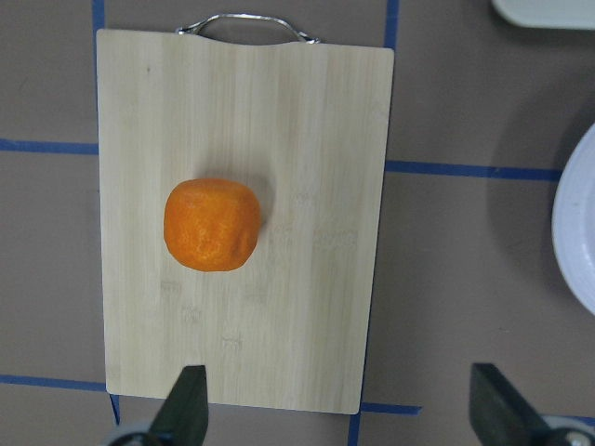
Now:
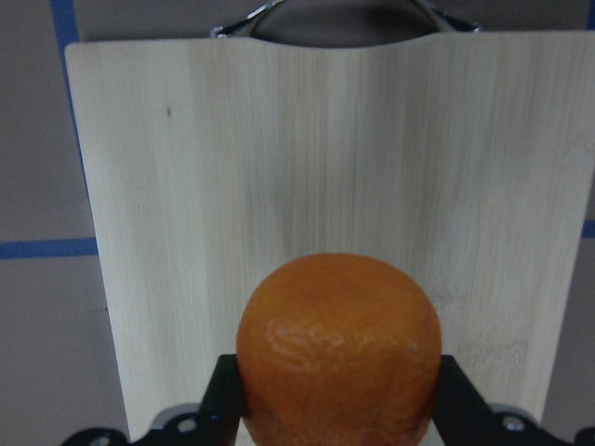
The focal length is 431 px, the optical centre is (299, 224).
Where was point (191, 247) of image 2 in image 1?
[154, 152]
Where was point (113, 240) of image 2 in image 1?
[109, 143]
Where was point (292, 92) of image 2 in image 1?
[217, 65]
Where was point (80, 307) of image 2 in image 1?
[83, 188]
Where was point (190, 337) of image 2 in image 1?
[148, 211]
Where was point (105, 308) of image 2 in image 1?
[98, 190]
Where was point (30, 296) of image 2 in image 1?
[53, 179]
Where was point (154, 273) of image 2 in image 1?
[131, 166]
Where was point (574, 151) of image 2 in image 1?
[373, 111]
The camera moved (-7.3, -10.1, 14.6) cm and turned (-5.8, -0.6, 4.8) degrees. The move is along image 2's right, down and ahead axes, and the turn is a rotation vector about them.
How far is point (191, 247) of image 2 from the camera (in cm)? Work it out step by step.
In image 1: (154, 152)
Lens distortion: small
Corrected for the turn = (154, 152) rotated by (5.8, 0.6, -4.8) degrees = (149, 119)
Disparity in y = 119 − 247 = -128 px
Pixels from centre = 119 − 224 = -105 px
Depth = (focal length × move down − pixels from centre × move ahead) ÷ disparity = (431 × (-10.1) − (-105) × 14.6) ÷ (-128) = (-4353.1 − (-1533)) ÷ (-128) = -2820.1 ÷ (-128) = 22.0 cm
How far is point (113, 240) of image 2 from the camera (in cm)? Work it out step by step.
In image 1: (109, 143)
Lens distortion: small
Corrected for the turn = (109, 143) rotated by (5.8, 0.6, -4.8) degrees = (102, 114)
Disparity in y = 114 − 240 = -126 px
Pixels from centre = 114 − 224 = -110 px
Depth = (focal length × move down − pixels from centre × move ahead) ÷ disparity = (431 × (-10.1) − (-110) × 14.6) ÷ (-126) = (-4353.1 − (-1606)) ÷ (-126) = -2747.1 ÷ (-126) = 21.8 cm
